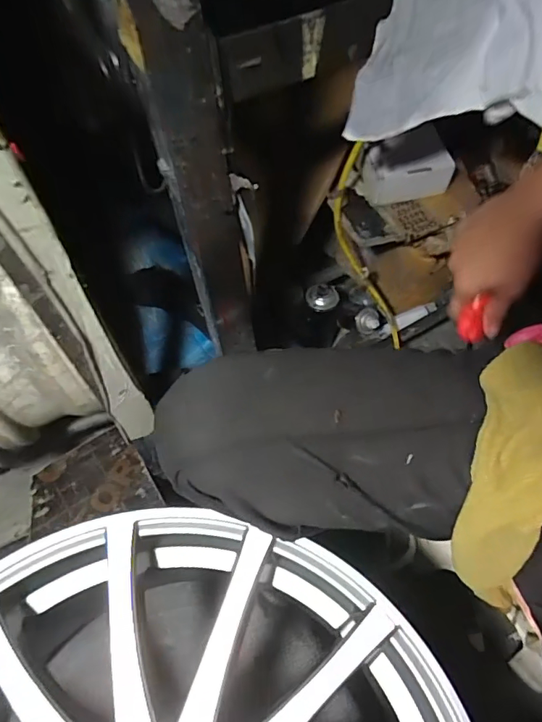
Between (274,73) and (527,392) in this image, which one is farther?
(274,73)

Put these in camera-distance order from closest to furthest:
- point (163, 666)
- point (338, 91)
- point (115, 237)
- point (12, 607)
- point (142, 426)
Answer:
point (12, 607) < point (163, 666) < point (142, 426) < point (338, 91) < point (115, 237)

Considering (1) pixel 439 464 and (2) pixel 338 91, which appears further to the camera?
(2) pixel 338 91

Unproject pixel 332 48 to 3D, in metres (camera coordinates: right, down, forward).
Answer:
(0.055, -0.255, 0.417)

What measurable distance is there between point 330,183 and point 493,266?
36.0 cm

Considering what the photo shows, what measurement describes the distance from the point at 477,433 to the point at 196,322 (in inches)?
17.56

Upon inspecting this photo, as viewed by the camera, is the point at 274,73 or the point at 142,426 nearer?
the point at 274,73

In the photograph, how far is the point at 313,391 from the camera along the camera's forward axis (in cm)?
35.1

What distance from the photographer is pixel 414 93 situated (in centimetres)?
49.6

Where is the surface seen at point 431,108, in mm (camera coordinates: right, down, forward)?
(172, -260, 514)

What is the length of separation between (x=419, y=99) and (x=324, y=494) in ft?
1.354

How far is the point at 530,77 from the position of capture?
17.88 inches

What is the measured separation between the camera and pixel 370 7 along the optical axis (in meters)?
0.405

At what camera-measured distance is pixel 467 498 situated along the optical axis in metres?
0.380

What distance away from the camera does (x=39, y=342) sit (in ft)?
1.803

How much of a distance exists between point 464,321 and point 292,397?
0.263 metres

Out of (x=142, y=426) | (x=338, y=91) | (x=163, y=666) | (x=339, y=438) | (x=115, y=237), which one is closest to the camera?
(x=339, y=438)

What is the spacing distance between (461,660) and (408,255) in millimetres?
654

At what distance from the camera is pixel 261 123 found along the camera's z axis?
0.689 m

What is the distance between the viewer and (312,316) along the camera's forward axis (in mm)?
904

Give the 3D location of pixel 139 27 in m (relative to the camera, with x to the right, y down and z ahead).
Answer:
(-0.083, -0.214, 0.339)

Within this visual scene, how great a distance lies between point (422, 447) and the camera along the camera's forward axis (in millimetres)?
368

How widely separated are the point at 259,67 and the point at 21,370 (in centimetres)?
40.8
